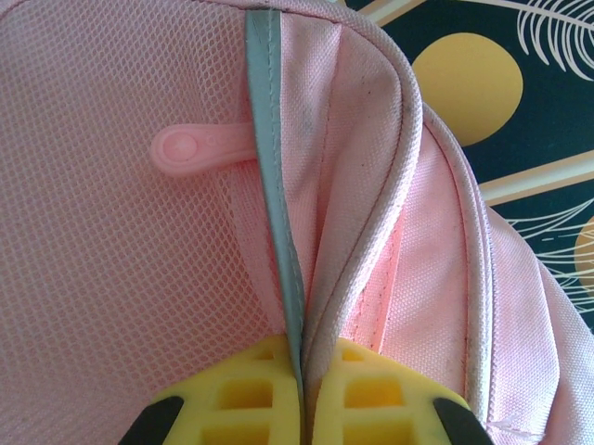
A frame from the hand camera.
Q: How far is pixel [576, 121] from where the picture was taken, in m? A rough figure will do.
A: approx. 0.54 m
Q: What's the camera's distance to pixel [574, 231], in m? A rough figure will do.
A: approx. 0.58 m
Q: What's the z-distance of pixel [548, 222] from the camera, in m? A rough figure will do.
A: approx. 0.59 m
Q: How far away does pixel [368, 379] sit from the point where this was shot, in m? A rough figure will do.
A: approx. 0.07 m
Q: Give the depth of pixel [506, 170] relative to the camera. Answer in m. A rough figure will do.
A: approx. 0.60 m
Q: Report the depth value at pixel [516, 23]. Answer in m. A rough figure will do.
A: approx. 0.54 m
